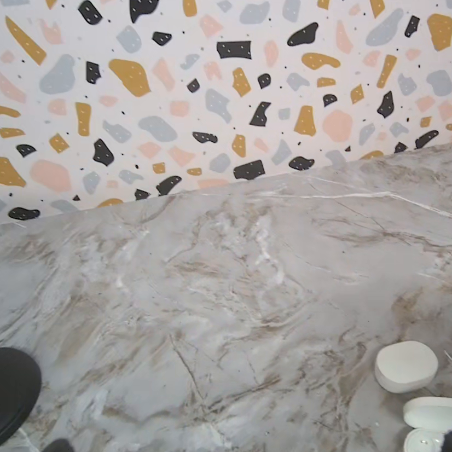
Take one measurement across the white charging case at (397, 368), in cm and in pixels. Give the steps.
True size ≈ 6.4 cm
Edges: (374, 374), (437, 358)
Size in pixels = √((437 - 374)² + (374 - 358)²) = 65 px
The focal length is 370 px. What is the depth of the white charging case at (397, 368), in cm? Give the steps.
Depth = focal length × true size / size in pixels = 370 × 6.4 / 65 = 36.4 cm
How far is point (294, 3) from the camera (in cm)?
53.8
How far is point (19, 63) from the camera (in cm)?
50.7
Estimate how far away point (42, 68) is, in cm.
51.7
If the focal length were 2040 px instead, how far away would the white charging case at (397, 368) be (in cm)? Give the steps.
Depth = focal length × true size / size in pixels = 2040 × 6.4 / 65 = 200.9 cm
